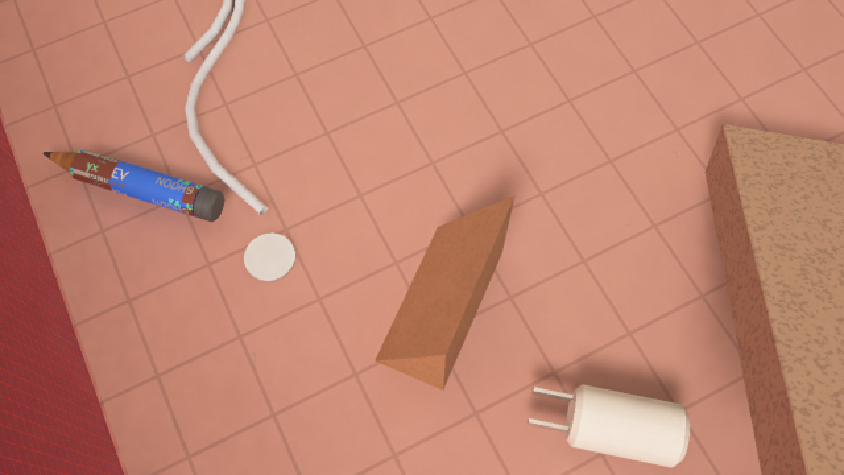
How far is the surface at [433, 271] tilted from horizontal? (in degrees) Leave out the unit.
61

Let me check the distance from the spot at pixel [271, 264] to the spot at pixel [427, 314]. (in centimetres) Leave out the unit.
8.2

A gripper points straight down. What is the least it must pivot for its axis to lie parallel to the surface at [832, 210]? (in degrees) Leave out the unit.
60

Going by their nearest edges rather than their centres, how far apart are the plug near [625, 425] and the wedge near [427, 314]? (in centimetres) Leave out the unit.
3.4

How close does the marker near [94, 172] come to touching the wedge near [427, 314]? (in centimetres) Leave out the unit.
9.4

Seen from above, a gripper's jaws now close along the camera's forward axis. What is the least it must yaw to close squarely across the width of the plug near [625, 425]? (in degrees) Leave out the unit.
12

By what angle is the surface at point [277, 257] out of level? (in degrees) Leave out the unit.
0

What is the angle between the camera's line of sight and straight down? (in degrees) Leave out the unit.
23

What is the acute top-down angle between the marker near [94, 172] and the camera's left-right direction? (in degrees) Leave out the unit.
19

